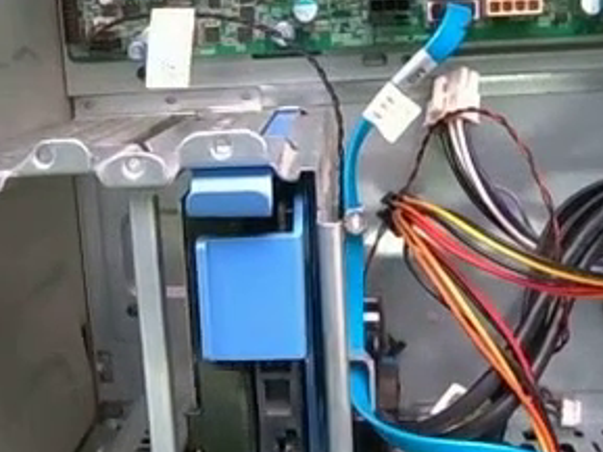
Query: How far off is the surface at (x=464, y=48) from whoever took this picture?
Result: approx. 295 mm
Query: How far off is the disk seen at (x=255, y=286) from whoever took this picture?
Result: approx. 168 mm
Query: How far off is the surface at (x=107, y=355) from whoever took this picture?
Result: approx. 337 mm
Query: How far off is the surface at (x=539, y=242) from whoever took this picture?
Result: approx. 277 mm
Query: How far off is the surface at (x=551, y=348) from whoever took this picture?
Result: approx. 266 mm
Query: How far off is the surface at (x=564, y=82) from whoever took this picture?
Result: approx. 303 mm
